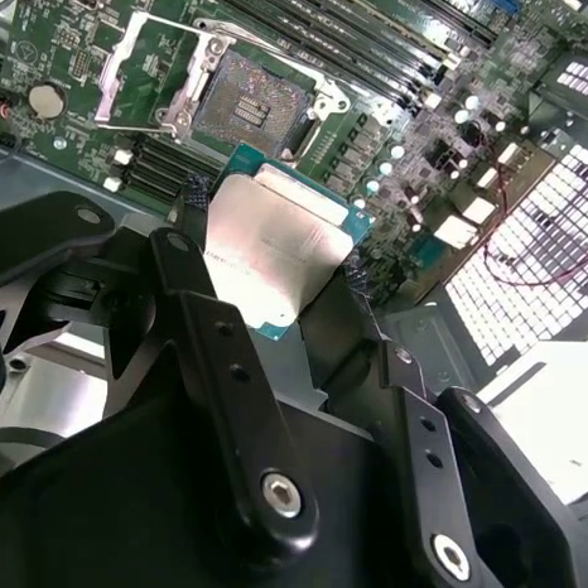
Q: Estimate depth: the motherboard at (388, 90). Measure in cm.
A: ~29.4 cm.
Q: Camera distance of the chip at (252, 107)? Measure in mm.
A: ~302 mm.
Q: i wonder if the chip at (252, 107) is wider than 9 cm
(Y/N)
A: N.
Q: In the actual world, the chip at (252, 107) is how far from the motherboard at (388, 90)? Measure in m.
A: ~0.080 m.
